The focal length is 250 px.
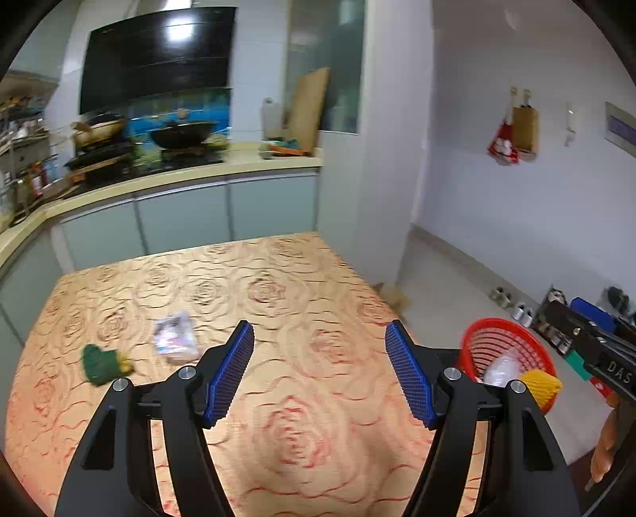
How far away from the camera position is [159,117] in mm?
936

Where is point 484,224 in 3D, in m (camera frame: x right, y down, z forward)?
(1.345, -0.322, 1.632)

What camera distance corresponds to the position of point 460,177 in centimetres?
172.0

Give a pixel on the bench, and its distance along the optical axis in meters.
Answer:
(278, 302), 0.355 meters

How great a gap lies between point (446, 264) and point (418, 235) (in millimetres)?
526

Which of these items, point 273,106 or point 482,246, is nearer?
point 273,106

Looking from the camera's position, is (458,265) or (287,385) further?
(458,265)

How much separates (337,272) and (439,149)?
2012 mm

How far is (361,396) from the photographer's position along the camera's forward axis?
0.232m

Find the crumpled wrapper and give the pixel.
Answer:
(177, 338)

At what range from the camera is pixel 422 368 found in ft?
0.255

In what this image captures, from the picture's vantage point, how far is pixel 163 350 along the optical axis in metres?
0.226

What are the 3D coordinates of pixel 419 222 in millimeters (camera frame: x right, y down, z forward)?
(1006, -415, 2266)

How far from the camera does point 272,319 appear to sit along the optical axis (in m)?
0.325

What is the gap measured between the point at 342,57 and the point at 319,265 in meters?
0.812

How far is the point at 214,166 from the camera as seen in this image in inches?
30.74

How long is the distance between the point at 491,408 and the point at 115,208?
1013 millimetres

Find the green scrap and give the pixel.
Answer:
[102, 360]

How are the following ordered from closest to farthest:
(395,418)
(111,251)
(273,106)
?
(395,418), (111,251), (273,106)

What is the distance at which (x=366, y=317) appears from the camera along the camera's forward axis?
341 mm
